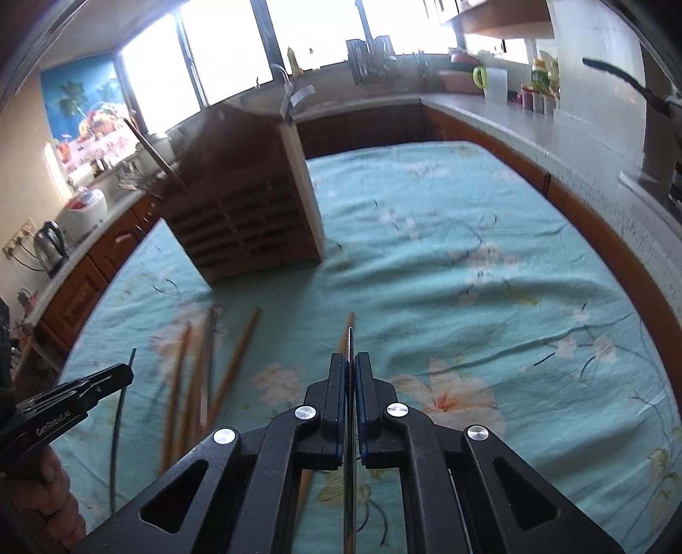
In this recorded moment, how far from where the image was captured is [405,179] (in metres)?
0.364

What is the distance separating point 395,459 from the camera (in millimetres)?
61

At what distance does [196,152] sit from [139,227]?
1.189 m

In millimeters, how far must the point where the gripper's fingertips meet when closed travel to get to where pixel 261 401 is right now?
83

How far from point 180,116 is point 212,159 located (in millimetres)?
2219

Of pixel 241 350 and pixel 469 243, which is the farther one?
pixel 469 243

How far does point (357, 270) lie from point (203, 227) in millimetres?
158

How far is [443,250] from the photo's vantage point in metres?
0.235

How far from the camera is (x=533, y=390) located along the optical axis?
12.8 centimetres

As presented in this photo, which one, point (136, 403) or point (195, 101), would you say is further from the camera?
point (195, 101)

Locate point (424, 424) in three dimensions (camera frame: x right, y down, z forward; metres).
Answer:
(0.022, 0.038, 0.066)

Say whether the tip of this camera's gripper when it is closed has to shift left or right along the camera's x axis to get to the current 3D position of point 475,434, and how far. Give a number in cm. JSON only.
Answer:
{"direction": "right", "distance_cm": 3.5}

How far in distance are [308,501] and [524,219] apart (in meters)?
0.335

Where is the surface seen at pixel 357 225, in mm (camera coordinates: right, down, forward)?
(13, -77, 298)

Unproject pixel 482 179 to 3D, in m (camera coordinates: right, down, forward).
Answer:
(0.205, -0.169, 0.330)

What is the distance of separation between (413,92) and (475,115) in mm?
932

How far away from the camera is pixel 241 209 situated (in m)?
0.215

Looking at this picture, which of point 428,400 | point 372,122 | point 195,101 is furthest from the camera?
point 195,101

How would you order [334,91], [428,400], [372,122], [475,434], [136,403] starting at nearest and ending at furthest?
[475,434]
[428,400]
[136,403]
[372,122]
[334,91]

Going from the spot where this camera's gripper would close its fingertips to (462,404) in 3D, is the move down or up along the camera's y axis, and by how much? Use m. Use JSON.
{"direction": "down", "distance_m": 0.032}

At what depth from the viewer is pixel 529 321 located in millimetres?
162

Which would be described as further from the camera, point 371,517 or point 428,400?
point 428,400

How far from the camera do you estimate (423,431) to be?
63 mm

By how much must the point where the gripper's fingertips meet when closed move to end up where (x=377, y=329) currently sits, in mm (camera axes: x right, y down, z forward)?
(22, -9, 63)

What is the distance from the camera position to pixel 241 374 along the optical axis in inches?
7.36

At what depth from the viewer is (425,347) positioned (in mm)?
173
